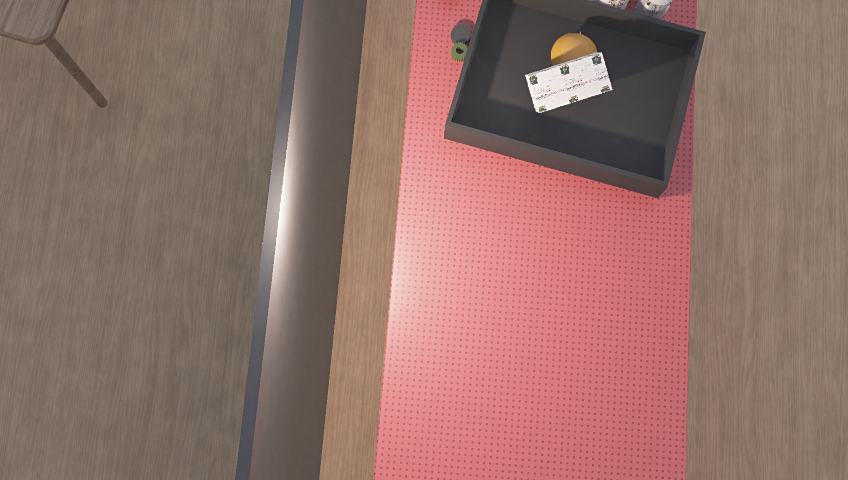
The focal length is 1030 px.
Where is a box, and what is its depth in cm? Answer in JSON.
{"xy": [568, 82], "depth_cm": 177.0}
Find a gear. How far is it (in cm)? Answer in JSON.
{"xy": [459, 48], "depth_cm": 190.6}
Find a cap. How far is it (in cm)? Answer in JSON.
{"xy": [460, 34], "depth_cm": 191.0}
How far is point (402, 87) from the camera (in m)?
2.780
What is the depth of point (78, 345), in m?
2.622
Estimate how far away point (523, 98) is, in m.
1.893
